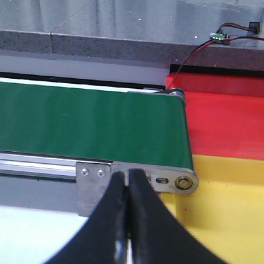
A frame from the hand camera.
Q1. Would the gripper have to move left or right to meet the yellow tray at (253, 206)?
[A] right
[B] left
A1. A

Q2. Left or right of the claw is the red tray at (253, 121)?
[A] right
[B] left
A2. A

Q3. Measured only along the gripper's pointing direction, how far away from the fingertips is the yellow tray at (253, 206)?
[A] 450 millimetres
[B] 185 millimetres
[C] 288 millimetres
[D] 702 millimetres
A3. B

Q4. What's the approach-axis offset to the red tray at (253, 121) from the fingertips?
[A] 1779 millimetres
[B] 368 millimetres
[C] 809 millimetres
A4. B

